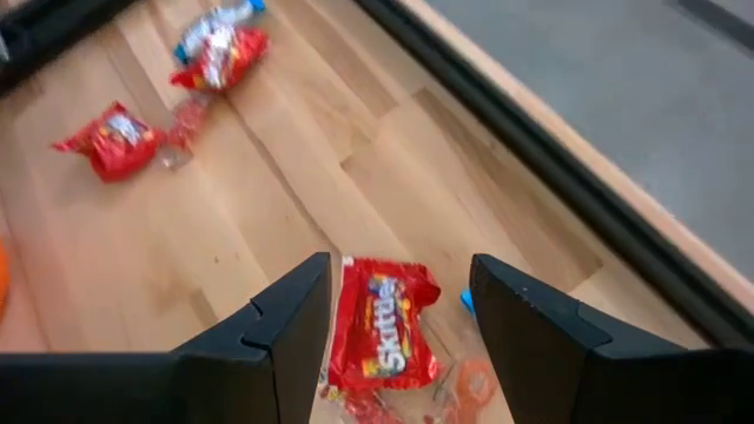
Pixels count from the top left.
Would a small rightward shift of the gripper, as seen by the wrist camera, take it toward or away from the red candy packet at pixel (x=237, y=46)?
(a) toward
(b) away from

(b) away from

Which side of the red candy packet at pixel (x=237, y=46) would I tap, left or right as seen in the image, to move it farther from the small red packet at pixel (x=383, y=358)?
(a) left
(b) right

(b) right

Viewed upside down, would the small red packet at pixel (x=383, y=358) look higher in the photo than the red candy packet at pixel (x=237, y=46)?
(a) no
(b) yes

(b) yes

